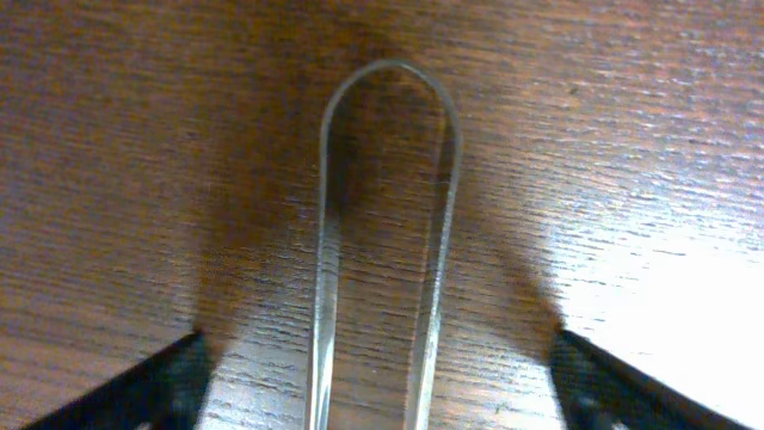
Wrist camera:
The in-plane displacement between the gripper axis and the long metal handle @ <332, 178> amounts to 1 centimeter left and 4 centimeters up.
